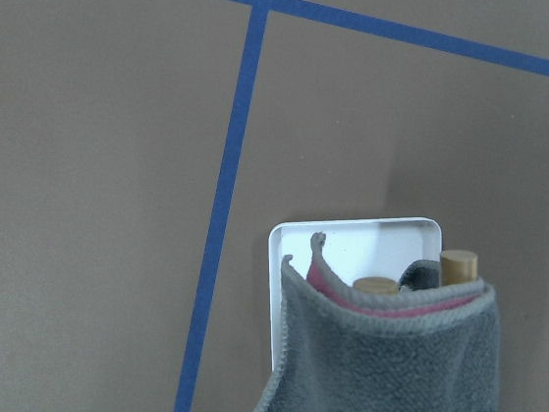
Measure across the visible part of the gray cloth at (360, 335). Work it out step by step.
Actual span ≈ 8.8 cm
Endpoints: (282, 334), (498, 338)
Apparent span = √((498 - 282)² + (338 - 334)²) = 216 px
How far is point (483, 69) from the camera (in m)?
0.284
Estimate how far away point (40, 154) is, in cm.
26.1
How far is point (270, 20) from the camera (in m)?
0.269
